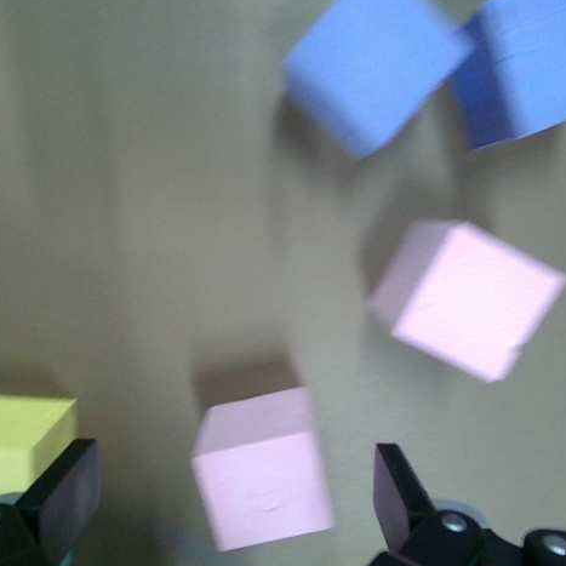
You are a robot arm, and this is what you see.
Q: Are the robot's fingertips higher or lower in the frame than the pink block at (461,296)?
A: Lower.
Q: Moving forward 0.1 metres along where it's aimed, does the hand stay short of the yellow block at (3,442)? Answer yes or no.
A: No.
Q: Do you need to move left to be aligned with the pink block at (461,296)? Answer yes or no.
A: No.
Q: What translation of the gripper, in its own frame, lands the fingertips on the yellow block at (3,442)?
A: Left by 0.133 metres; down by 0.028 metres; forward by 0.086 metres.
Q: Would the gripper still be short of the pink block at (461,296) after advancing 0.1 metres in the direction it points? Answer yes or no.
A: No.
